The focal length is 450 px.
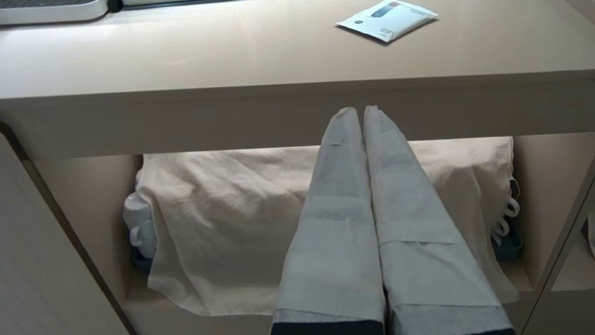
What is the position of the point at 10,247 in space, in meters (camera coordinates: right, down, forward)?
(-0.464, 0.129, 0.752)

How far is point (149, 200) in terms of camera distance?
2.864 feet

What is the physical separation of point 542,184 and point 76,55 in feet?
2.618

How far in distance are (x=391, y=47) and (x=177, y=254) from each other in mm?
583

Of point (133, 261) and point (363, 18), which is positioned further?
point (133, 261)

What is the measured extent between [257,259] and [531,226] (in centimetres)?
53.9

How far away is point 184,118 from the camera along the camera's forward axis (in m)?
0.582

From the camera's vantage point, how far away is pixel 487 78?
529 mm

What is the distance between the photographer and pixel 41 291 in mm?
837

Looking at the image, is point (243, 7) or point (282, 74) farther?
point (243, 7)

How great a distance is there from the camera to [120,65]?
61.3cm

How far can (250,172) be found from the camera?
0.894 m

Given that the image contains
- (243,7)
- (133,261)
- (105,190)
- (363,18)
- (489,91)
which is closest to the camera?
(489,91)

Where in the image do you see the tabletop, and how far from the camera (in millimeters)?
[266,49], 617 millimeters

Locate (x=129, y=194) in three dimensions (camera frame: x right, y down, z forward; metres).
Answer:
(-0.344, 0.055, 0.938)

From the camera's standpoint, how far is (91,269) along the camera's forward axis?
801mm

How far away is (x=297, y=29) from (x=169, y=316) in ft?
2.036

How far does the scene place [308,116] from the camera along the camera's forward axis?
57.5 cm
